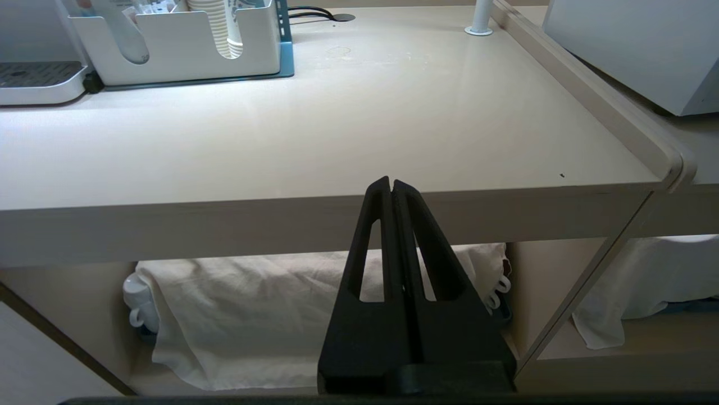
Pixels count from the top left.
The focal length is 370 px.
> Need depth of the point at (114, 293) from the camera.
67.8 cm.
> Between the point at (296, 311) and the point at (80, 212), which is nearer the lens?
Closer: the point at (80, 212)
> The point at (523, 55) and the point at (18, 241): which of them is farther from the lens?
The farther one is the point at (523, 55).
> how far away is the point at (523, 55) from the point at (296, 311)
Approximately 62.8 cm.
> What's the camera's distance to the point at (499, 53)?
That's 65.7 cm.
> Work out how far the point at (531, 279) is from the camera's viewpoint.
69.0 cm, roughly.
